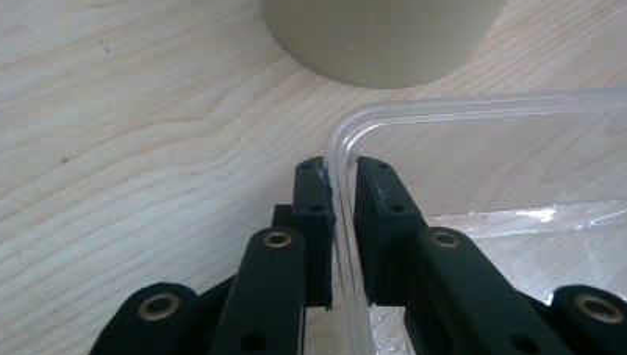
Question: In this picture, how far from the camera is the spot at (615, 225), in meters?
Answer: 0.155 meters

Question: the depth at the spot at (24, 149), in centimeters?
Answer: 16.3 centimeters

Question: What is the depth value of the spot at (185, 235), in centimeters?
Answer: 14.7 centimeters

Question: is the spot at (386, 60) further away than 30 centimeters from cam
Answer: no

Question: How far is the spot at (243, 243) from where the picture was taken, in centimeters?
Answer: 14.6 centimeters

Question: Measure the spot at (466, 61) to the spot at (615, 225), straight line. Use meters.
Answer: 0.107 meters

